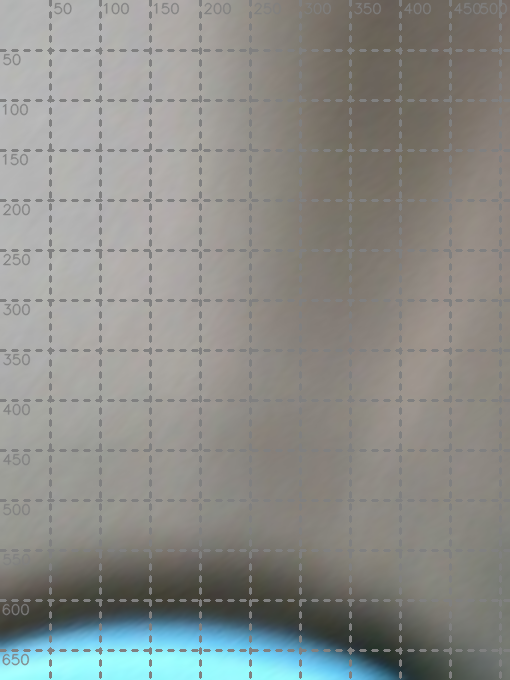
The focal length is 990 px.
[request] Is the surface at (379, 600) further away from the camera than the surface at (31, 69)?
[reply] Yes
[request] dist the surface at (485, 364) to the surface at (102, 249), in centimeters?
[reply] 8.5 centimetres
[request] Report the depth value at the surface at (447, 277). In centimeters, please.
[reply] 20.8 centimetres
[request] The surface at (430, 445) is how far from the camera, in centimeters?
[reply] 21.7 centimetres
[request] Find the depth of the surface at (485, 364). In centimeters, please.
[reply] 21.4 centimetres
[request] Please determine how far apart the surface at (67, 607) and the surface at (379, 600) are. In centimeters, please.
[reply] 6.5 centimetres
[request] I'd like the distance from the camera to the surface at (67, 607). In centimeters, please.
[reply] 21.3 centimetres
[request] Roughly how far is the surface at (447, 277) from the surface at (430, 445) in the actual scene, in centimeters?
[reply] 3.6 centimetres
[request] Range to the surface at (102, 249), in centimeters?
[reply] 19.6 centimetres
